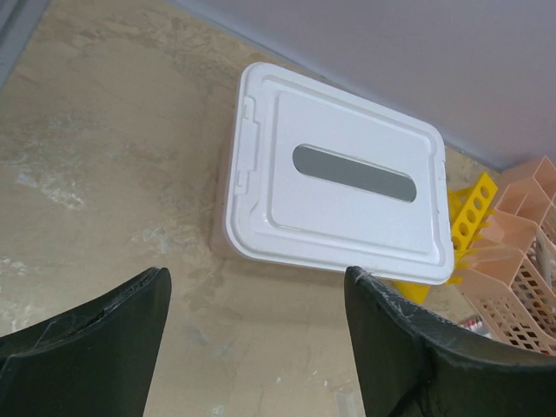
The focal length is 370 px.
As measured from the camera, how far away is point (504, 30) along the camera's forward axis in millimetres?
527

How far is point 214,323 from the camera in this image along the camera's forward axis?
0.457 m

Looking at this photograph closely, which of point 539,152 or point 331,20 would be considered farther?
point 539,152

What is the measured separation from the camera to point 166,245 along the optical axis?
1.496ft

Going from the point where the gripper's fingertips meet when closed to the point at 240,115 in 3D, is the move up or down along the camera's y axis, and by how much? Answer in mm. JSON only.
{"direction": "up", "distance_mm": 120}

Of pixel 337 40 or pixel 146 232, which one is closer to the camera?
pixel 146 232

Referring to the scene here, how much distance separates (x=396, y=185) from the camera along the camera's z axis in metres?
0.438

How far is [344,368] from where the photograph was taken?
519 mm

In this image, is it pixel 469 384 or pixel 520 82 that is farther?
pixel 520 82

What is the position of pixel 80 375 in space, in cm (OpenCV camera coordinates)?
(-4.2, 3.6, 7.8)

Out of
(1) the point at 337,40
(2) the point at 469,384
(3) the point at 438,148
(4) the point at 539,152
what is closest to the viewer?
(2) the point at 469,384

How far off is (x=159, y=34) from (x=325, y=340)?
1.613 ft

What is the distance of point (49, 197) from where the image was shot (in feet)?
1.355

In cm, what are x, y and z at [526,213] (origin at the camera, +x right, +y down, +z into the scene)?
(47.8, 1.0, 71.7)

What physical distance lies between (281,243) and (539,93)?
1.828 ft

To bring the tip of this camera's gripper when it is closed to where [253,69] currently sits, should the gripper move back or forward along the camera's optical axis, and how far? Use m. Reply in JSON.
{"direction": "forward", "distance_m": 0.245}

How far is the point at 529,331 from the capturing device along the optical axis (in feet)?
1.995

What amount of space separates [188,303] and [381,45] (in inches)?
18.81

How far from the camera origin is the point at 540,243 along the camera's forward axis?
0.643 m

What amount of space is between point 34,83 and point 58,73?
0.102 feet

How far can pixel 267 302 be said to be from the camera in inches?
19.46

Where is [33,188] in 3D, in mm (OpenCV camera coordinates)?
(-271, -21, 409)

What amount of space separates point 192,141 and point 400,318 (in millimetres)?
458

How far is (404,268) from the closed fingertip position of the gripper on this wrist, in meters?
0.306

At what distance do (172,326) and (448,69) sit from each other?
0.567 meters

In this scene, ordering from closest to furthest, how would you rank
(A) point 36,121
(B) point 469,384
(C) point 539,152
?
1. (B) point 469,384
2. (A) point 36,121
3. (C) point 539,152

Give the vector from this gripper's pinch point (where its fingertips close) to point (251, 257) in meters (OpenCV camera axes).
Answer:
(-0.016, 0.019, 0.195)
